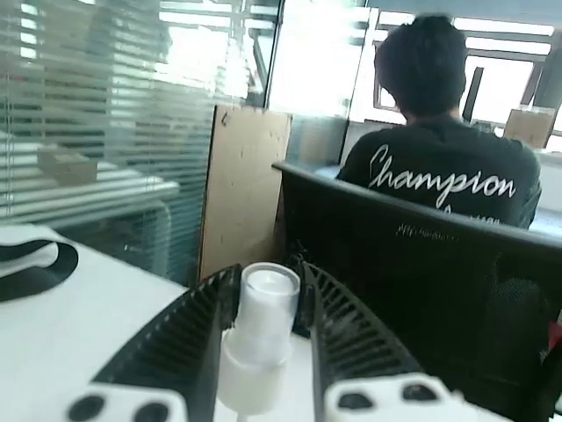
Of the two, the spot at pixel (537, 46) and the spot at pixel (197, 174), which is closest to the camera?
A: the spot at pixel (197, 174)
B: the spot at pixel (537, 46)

A

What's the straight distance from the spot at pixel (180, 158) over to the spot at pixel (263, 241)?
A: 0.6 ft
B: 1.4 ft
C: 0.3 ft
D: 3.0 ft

B

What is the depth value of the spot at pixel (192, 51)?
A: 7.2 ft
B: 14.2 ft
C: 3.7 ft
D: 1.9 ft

C

